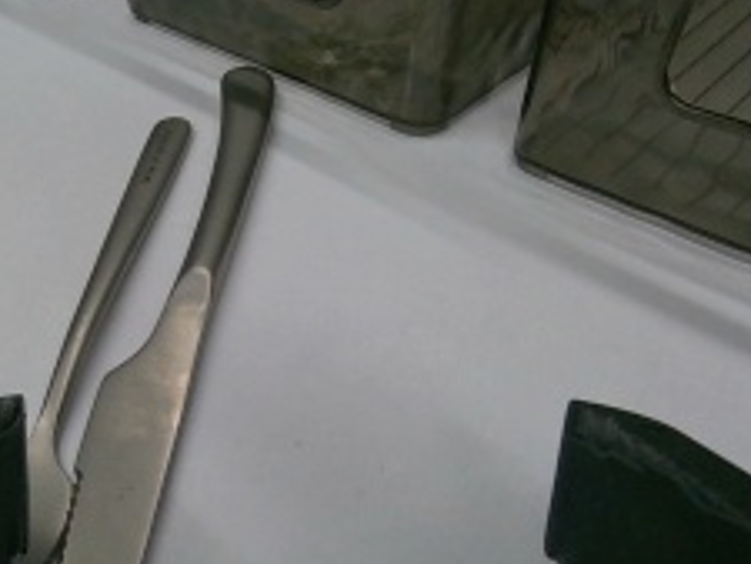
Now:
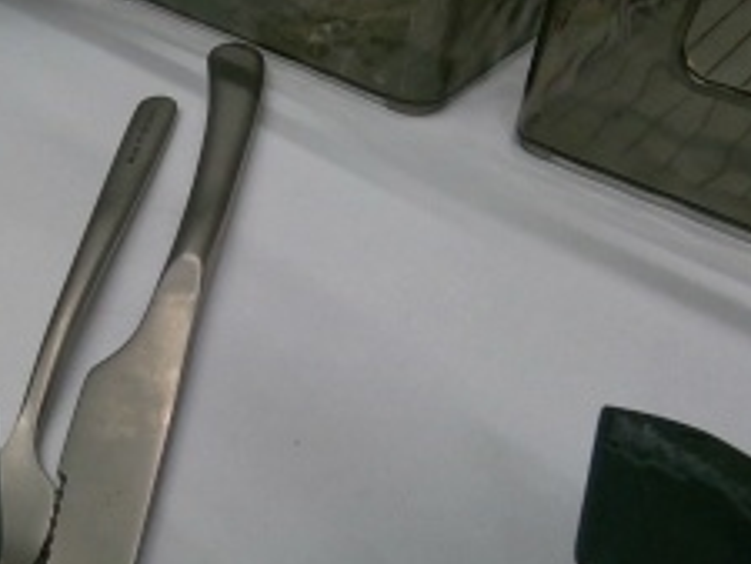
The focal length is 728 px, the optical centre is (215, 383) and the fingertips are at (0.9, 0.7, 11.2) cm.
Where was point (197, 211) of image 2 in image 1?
[208, 227]
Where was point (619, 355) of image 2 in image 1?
[605, 365]
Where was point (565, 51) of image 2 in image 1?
[560, 77]
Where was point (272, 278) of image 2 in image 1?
[277, 290]
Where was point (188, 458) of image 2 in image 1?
[196, 458]
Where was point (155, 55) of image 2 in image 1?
[171, 77]
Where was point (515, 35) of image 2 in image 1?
[514, 59]
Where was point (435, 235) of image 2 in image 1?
[433, 250]
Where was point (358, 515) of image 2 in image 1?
[353, 512]
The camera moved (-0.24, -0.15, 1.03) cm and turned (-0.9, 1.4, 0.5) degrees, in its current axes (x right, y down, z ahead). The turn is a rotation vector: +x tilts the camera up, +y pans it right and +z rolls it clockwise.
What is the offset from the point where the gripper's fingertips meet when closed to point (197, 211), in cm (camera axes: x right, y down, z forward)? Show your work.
Same point in image 1: (208, 227)
Lens distortion: small
Corrected for the turn = (208, 227) rotated by (0.9, -1.4, -0.5) degrees = (189, 215)
Parallax in x = 189 - 197 = -8 px, too small to triangulate
Depth ≈ 18.9 cm
Right of the camera = (x - centre x) · depth / focal length = (197 - 215) · 18.9 / 728 = -0.5 cm
Down from the camera = (y - centre y) · depth / focal length = (211 - 383) · 18.9 / 728 = -4.5 cm
From the fingertips = (right, down, depth) - fingertips = (-0.5, -4.5, 18.9) - (0.9, 0.7, 11.2) = (-1.4, -5.2, 7.7) cm
Between the fingers? no
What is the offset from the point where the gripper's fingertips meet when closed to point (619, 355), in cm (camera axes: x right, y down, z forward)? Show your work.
Same point in image 1: (605, 365)
Lens distortion: small
Corrected for the turn = (605, 365) rotated by (0.9, -1.4, -0.5) degrees = (582, 351)
Parallax in x = 582 - 619 = -37 px
Pixels from centre = 582 - 215 = 367 px
Depth = (focal length · move right - pixels from centre · move ahead) / parallax = (728 · (-0.24) - 367 · 1.03) / (-37) = (-174.72 - 378.01) / (-37) = -552.73 / (-37) = 14.9 cm
Right of the camera = (x - centre x) · depth / focal length = (619 - 215) · 14.9 / 728 = 8.3 cm
Down from the camera = (y - centre y) · depth / focal length = (355 - 383) · 14.9 / 728 = -0.6 cm
From the fingertips = (right, down, depth) - fingertips = (8.3, -0.6, 14.9) - (0.9, 0.7, 11.2) = (7.4, -1.3, 3.7) cm
Between the fingers? no
